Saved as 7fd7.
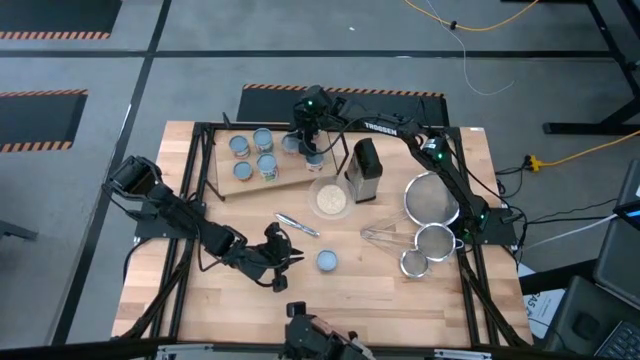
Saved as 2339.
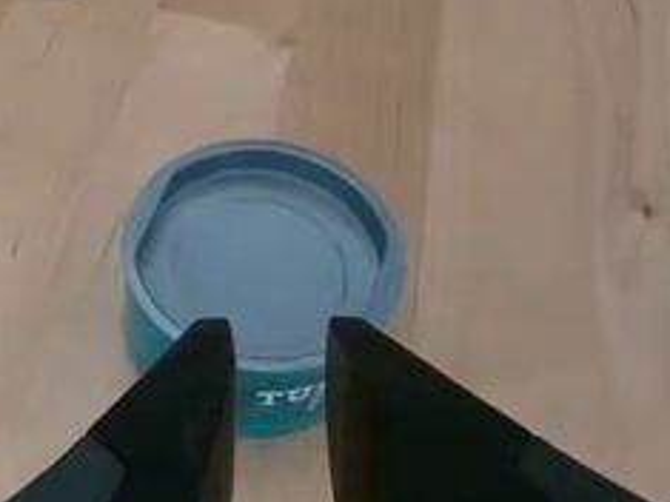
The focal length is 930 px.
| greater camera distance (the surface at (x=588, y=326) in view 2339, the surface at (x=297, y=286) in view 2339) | the surface at (x=588, y=326) in view 2339 |
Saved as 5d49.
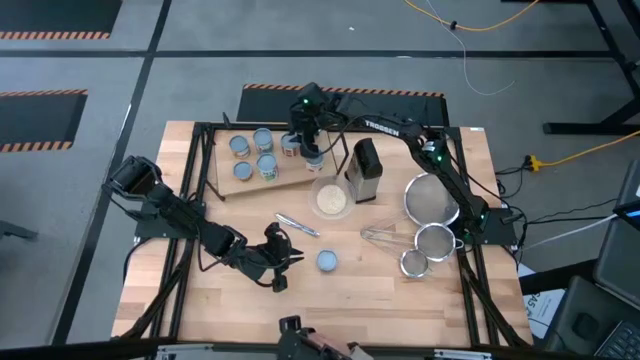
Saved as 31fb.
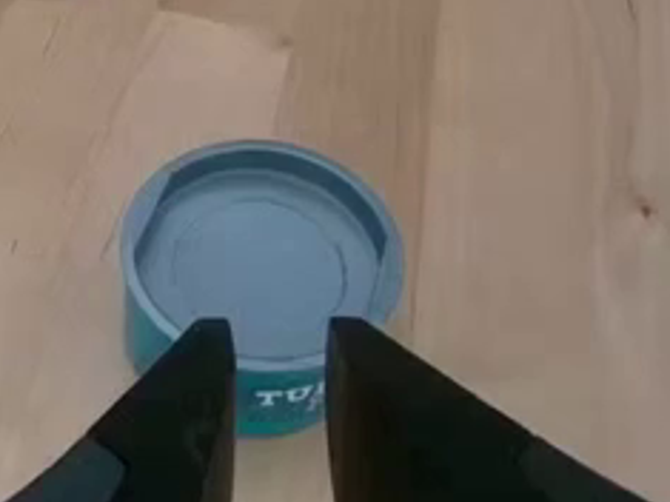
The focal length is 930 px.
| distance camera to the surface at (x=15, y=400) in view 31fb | 8.3 inches |
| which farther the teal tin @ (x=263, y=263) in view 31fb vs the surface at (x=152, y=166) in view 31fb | the surface at (x=152, y=166) in view 31fb |
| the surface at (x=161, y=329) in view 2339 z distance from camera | 7.7 inches |
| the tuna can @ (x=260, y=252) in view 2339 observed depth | 8.6 inches |
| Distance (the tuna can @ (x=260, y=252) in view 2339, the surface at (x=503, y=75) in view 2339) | 5.2 inches |
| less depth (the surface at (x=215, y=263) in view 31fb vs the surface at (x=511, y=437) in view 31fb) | the surface at (x=511, y=437) in view 31fb |
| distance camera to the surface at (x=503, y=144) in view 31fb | 11.6 inches |
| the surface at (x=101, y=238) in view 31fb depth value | 9.6 inches |
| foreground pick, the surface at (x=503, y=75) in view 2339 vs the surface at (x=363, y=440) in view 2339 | the surface at (x=363, y=440) in view 2339 |
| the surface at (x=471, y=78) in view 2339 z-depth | 12.2 inches |
